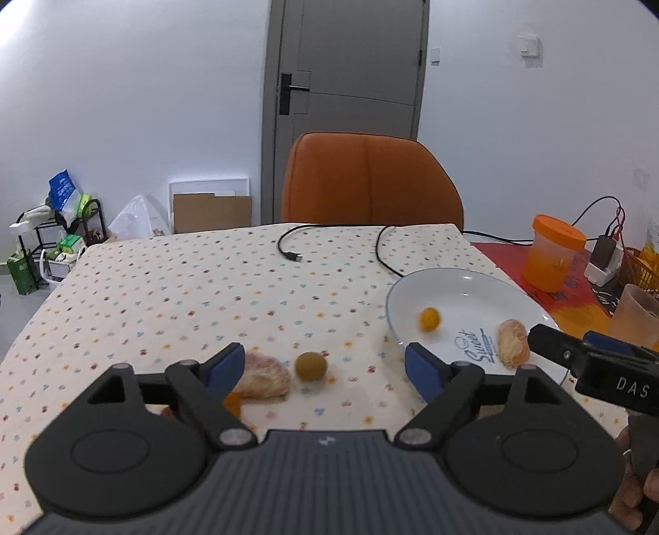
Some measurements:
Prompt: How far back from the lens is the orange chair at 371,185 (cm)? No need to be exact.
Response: 68

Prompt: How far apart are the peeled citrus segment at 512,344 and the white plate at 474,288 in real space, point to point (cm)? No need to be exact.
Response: 9

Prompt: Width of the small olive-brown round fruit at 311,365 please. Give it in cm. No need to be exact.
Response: 3

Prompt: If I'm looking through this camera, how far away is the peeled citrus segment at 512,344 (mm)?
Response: 266

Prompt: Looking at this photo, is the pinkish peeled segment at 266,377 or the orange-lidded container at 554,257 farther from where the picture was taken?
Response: orange-lidded container

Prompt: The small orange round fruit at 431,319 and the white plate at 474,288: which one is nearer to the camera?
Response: small orange round fruit

